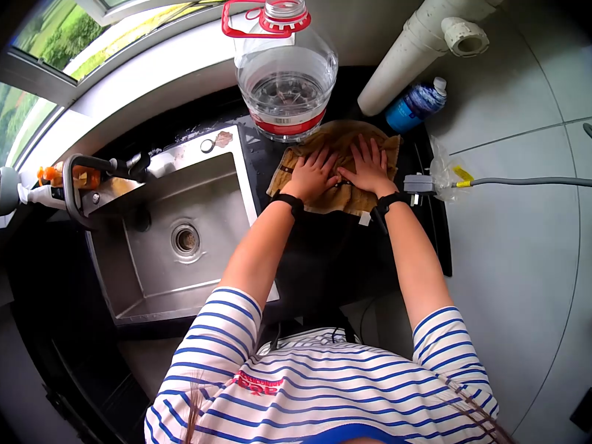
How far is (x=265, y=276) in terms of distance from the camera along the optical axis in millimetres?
317

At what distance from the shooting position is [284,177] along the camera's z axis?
1.735 ft

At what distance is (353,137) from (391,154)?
11.0cm

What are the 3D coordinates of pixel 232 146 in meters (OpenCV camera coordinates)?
(-0.156, -0.186, 0.523)

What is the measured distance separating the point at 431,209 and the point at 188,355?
24.31 inches

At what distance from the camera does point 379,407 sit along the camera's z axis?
0.512ft

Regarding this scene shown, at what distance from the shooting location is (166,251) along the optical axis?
2.323 feet

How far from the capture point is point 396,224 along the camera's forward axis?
1.246 ft

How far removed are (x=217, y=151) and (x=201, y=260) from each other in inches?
15.23

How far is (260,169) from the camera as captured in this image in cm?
53.2

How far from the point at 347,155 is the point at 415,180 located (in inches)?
8.59

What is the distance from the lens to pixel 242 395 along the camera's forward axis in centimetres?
15.9

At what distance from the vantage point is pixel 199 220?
731mm

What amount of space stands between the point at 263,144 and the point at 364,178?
0.829 feet

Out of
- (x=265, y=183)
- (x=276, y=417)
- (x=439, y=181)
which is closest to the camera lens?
(x=276, y=417)

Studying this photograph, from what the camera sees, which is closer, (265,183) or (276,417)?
(276,417)

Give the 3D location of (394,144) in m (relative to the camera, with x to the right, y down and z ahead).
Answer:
(0.245, -0.198, 0.514)

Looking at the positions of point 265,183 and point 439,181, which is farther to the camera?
point 265,183

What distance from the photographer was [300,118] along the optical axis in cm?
37.9

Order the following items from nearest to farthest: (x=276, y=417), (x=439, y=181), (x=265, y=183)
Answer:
(x=276, y=417)
(x=439, y=181)
(x=265, y=183)

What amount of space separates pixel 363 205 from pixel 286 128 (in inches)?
10.18

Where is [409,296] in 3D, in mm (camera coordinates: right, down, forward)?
(173, 112, 302)
